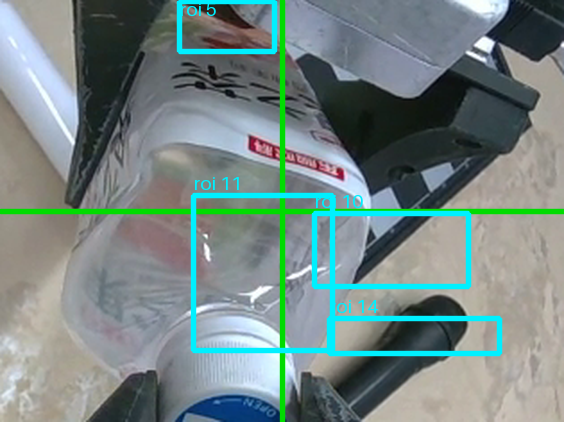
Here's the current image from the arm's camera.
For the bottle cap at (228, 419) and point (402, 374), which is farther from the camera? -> point (402, 374)
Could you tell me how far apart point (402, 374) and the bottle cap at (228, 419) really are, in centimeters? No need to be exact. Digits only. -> 40
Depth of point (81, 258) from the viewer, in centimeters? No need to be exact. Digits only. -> 18
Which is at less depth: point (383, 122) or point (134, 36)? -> point (134, 36)
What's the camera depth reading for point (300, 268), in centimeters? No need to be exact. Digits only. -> 18
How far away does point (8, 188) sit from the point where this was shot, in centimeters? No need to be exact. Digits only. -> 39
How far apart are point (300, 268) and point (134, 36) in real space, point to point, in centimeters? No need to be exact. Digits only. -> 7
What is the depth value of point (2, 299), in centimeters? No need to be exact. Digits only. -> 38
